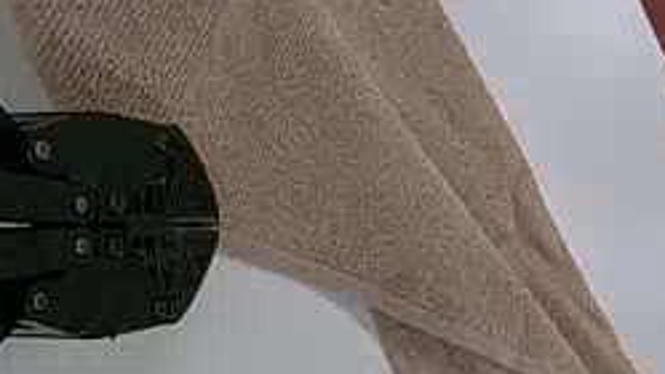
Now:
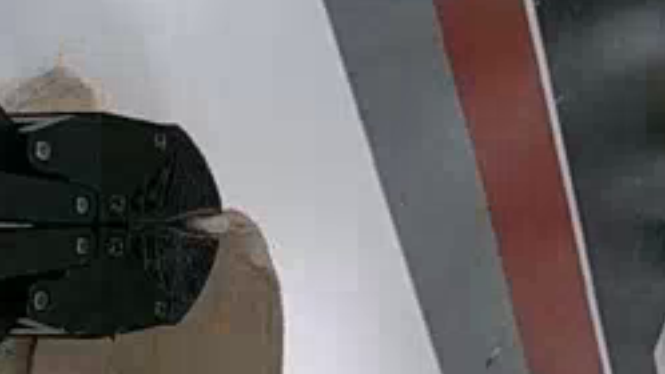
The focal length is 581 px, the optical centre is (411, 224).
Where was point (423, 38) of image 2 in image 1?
out of view
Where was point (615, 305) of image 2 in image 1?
out of view
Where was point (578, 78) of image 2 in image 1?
out of view
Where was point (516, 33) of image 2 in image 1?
out of view
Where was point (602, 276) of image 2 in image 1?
out of view
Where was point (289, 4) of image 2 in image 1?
out of view
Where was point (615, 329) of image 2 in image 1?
out of view
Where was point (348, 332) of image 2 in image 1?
out of view
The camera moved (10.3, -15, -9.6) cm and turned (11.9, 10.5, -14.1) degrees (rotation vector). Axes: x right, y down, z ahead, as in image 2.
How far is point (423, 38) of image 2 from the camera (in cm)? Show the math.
In image 1: out of view, so can't triangulate
Estimated depth ≈ 206.2 cm
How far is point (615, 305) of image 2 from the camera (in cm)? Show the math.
In image 1: out of view, so can't triangulate
Estimated depth ≈ 366.3 cm
